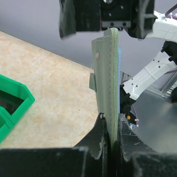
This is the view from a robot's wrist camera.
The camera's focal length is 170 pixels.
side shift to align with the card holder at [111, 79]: left: 1 millimeter
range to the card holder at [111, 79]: 106 millimeters
